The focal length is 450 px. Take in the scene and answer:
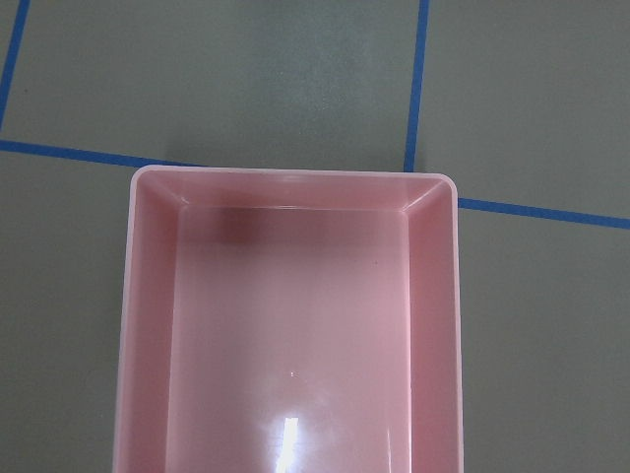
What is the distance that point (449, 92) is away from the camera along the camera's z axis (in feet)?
1.53

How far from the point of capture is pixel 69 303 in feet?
1.38

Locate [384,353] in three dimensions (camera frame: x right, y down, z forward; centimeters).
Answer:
(6.4, 11.2, 43.1)

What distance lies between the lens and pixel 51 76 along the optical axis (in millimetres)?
447

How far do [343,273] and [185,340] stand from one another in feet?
0.52

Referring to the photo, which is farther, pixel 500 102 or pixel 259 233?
pixel 500 102

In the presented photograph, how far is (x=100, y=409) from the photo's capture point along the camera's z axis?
41.2cm

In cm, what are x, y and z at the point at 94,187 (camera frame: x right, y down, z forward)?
(-21.2, -4.5, 43.6)

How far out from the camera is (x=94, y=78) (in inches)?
17.67

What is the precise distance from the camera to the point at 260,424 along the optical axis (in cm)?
41.7

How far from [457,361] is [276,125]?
10.80 inches

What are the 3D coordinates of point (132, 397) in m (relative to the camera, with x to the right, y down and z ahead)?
(-0.137, 0.121, 0.338)

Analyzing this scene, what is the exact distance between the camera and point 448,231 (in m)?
0.36

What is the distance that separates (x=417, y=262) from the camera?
423 millimetres

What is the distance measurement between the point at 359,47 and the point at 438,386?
13.19 inches

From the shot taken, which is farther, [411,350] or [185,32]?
[185,32]

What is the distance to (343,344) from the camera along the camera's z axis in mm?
429

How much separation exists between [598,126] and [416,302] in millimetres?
270

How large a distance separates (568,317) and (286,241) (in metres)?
0.29

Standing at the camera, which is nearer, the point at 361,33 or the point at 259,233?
the point at 259,233

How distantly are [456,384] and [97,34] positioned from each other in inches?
18.24
